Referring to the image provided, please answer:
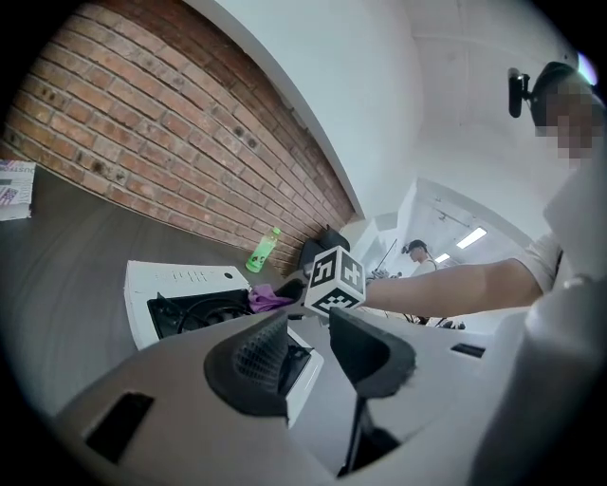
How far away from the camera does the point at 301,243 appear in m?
1.044

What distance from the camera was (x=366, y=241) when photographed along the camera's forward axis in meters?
1.426

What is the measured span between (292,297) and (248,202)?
502 mm

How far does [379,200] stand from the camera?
1227mm

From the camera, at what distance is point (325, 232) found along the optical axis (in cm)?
100.1

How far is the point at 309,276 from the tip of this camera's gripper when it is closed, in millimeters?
136

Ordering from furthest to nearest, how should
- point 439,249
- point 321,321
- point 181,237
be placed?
point 439,249
point 181,237
point 321,321

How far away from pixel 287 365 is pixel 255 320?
0.192 m

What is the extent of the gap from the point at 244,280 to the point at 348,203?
1.101 meters

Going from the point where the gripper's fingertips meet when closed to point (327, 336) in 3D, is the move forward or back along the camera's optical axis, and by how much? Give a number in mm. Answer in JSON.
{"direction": "forward", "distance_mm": 378}

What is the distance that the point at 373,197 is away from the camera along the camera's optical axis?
1.139m

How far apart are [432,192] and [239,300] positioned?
1904 mm

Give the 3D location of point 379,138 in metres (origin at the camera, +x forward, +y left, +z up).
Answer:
(0.798, -0.505, 0.702)

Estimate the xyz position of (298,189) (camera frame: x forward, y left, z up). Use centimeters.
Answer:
(78.3, 4.5, 28.8)

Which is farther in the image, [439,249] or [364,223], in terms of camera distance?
[439,249]

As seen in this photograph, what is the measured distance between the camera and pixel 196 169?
415 mm

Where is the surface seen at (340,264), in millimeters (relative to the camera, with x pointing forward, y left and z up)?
(192, -48, -33)

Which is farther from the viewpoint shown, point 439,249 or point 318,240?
point 439,249

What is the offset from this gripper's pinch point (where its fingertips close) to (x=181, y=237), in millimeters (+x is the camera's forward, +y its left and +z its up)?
(321, 468, 62)

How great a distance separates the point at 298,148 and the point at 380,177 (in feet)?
2.557

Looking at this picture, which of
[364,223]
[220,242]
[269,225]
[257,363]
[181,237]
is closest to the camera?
[257,363]

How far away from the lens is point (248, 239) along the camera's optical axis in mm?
726

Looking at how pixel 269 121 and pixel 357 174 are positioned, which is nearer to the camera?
pixel 269 121

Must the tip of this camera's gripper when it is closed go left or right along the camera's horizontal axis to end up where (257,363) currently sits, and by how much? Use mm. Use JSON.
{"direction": "left", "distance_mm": 39}

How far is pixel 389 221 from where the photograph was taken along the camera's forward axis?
1.321 metres

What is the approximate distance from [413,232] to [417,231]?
0.664ft

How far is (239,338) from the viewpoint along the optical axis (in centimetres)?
6.5
